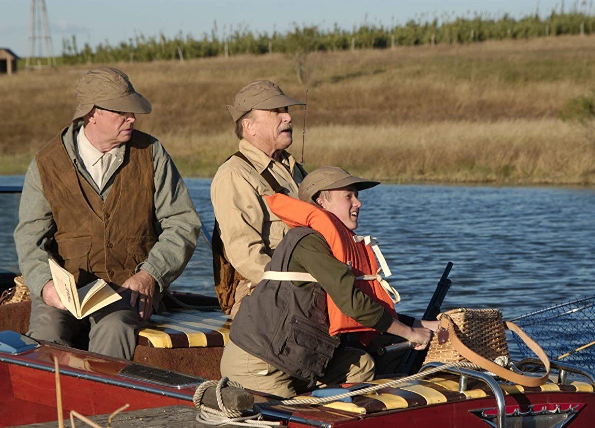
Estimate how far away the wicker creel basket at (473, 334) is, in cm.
719.3
